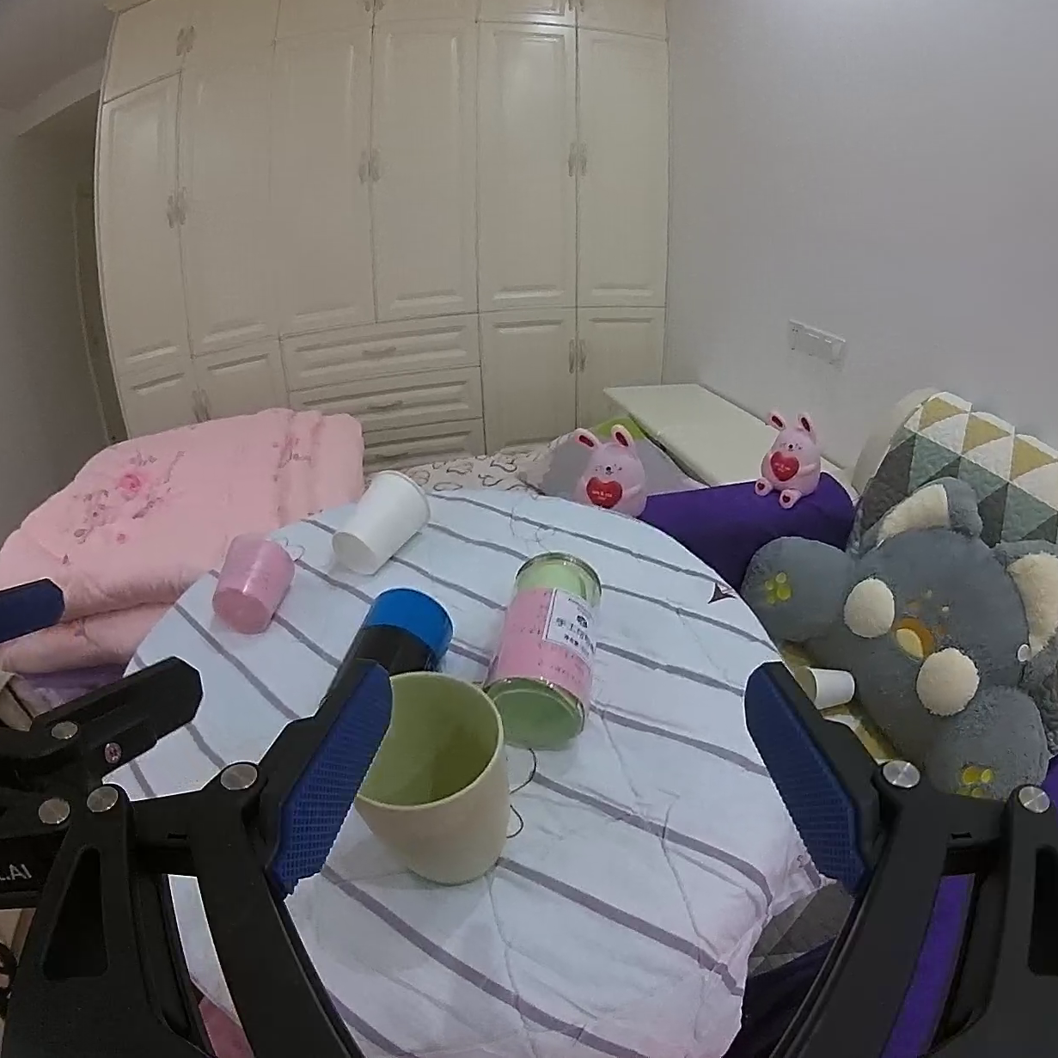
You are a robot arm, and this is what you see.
Which direction, right or left as seen in the image, should the grey plush toy be nudged to get it closer to the cup?
(A) right
(B) left
(B)
After rotating the image 180 degrees, does the cup appear to the left of the grey plush toy?
(A) no
(B) yes
(A)
